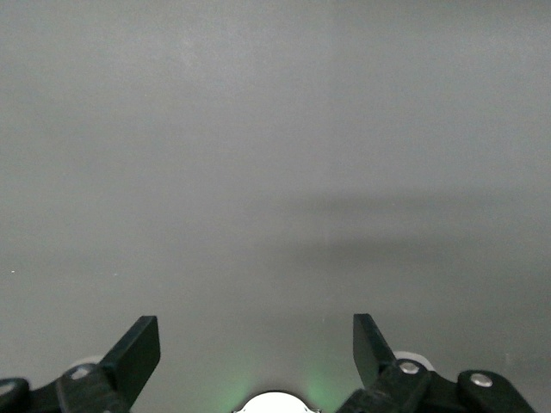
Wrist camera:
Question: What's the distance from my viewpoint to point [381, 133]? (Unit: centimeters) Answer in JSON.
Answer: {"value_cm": 52.7}

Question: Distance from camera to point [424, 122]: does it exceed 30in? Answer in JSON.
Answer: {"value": false}

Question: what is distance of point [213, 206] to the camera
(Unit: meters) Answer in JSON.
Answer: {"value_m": 0.565}

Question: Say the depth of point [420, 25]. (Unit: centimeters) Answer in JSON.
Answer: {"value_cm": 48.4}

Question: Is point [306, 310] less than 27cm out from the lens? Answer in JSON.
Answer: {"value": false}

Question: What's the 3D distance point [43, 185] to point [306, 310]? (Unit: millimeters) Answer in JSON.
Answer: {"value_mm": 508}

